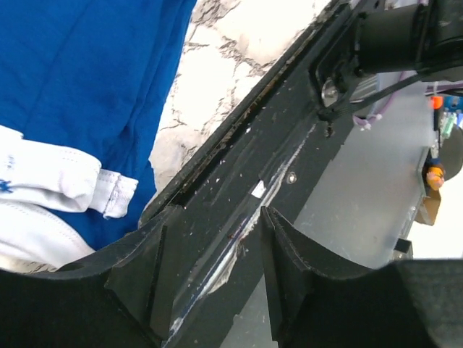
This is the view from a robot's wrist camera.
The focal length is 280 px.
If the camera rolled a full turn around its lens axis, which side of the image would the white waistband @ (52, 177) be on, left or right?
Left.
Looking at a transparency of this image from the side where it reads correctly, is the white waistband @ (52, 177) to the left or right?
Left.
